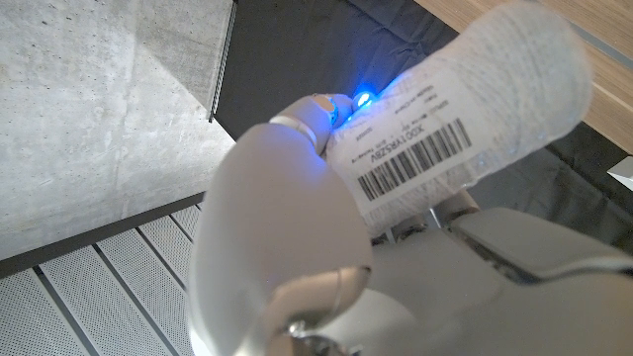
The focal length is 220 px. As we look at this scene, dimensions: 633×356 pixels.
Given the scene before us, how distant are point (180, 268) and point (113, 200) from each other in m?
0.485

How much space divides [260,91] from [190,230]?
3.337 feet

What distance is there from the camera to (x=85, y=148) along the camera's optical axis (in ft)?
2.996

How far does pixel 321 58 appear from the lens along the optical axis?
2.725 feet

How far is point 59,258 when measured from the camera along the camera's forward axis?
3.438 feet

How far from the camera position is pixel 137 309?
1.075 m

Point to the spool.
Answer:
(486,89)

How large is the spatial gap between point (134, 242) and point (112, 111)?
71.9cm

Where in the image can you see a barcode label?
(415, 162)

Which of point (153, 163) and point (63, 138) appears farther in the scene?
point (153, 163)

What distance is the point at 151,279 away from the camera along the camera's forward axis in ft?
3.903

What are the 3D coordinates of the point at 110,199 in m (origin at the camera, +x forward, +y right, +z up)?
(1.162, -1.099, -0.055)

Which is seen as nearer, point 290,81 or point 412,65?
point 412,65

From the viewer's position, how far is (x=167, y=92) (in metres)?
1.024

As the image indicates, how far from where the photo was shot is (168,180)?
4.579 ft

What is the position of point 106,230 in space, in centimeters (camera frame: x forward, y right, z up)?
(123.1, -118.7, -21.1)

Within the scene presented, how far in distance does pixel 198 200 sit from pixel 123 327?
33.03 inches

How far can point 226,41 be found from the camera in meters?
1.077

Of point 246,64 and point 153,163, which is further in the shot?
point 153,163
